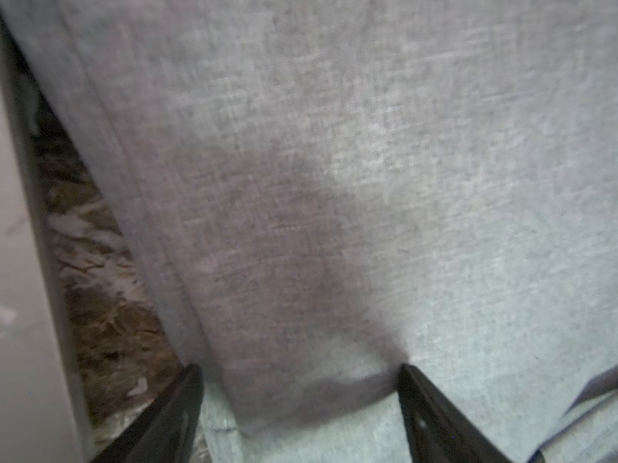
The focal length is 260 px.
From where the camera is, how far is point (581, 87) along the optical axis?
0.267 ft

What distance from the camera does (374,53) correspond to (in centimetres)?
6.7

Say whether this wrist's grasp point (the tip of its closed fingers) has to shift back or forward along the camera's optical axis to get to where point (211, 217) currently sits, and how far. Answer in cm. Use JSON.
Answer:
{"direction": "back", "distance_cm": 2.3}

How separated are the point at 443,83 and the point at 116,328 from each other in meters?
0.117

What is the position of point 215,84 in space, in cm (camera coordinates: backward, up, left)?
(-6.3, 3.4, 2.3)

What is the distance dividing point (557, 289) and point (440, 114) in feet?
0.272

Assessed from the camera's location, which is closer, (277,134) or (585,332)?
(277,134)

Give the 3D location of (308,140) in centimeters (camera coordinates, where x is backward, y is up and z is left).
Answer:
(-7.0, 2.3, 0.0)

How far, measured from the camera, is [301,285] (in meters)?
0.083

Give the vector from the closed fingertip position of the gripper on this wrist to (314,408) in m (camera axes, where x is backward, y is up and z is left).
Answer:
(-0.002, -0.012, -0.005)

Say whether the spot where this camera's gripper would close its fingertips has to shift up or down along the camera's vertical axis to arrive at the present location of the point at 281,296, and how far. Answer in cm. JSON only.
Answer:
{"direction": "up", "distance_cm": 3.0}

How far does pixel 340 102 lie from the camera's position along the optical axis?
0.069 metres

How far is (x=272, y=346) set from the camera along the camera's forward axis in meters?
0.088

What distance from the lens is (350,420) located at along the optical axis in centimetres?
10.0

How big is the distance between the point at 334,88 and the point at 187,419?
4.05 inches

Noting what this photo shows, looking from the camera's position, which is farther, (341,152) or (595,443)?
(595,443)

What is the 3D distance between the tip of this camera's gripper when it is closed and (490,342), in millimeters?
72

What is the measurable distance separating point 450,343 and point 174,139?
10.9 cm

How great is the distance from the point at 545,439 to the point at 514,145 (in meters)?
0.154

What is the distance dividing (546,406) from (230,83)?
18.0cm

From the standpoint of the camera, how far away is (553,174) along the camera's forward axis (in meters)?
0.087

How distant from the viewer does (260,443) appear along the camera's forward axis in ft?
0.320

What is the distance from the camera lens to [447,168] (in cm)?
7.9

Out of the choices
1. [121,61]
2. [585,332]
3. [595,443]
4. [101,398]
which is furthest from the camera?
[595,443]

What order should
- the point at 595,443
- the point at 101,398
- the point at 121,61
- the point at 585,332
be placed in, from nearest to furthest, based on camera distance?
the point at 121,61 < the point at 101,398 < the point at 585,332 < the point at 595,443

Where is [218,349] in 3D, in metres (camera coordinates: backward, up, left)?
(-0.084, -0.036, 0.030)

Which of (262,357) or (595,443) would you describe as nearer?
(262,357)
